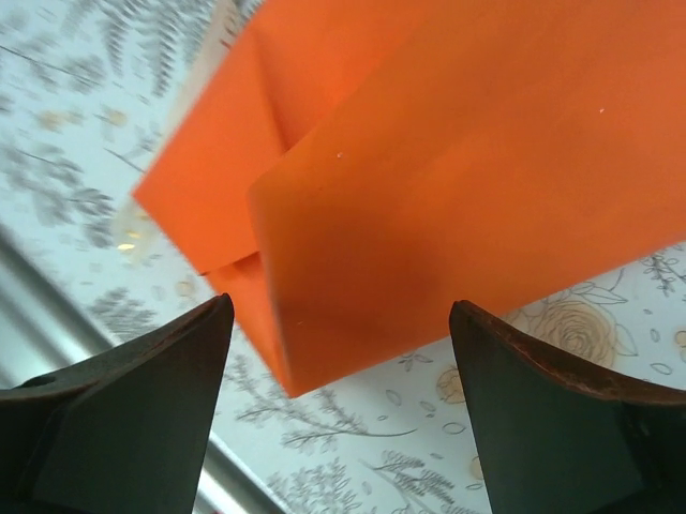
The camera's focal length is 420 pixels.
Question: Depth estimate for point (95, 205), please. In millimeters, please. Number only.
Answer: 233

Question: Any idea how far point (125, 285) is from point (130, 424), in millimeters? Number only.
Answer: 164

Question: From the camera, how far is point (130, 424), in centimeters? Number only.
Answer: 8

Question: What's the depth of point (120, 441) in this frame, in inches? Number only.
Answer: 3

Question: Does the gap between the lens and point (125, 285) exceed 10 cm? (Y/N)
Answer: Y

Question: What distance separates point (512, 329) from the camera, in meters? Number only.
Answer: 0.11

